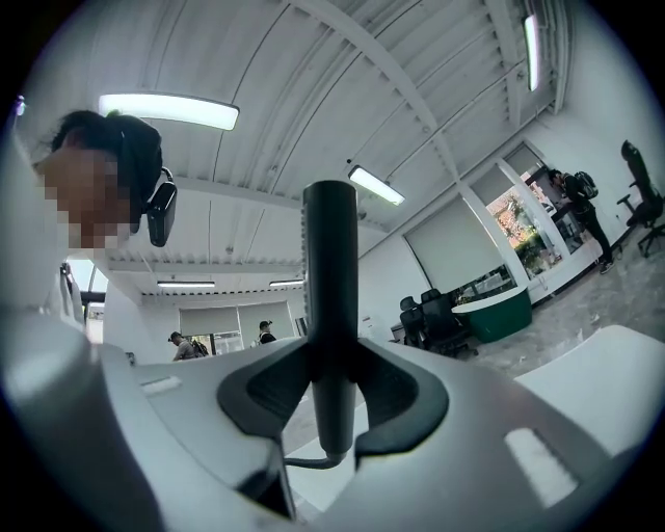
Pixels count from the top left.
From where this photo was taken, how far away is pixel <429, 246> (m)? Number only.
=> 3.08
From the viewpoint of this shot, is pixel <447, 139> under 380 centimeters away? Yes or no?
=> yes
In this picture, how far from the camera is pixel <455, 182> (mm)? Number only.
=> 2463
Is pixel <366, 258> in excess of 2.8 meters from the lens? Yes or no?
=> yes
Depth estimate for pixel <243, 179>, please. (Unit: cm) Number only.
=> 149
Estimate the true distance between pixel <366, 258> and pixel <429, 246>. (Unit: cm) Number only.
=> 159
